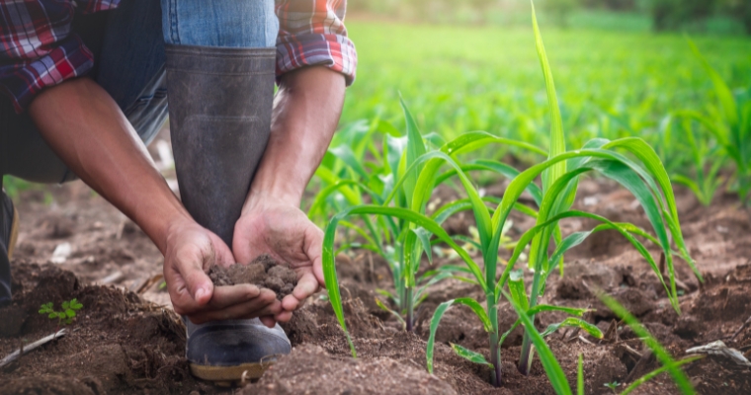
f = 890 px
Which of the clump of dark soil at (257, 276) and the corn seedling at (381, 191) is at the front, depth-wise? Answer: clump of dark soil
If I'm looking through this camera, how far away is the rubber boot at (222, 181)? In m, please. No need to be exact. Answer: 0.98
How long is the rubber boot at (222, 181), as best you can tell? In m, please. No need to be exact. Answer: 0.37
What size is the clump of dark soil at (257, 276) along its longest edge? In m, please. No need to be exact. Answer: 0.09
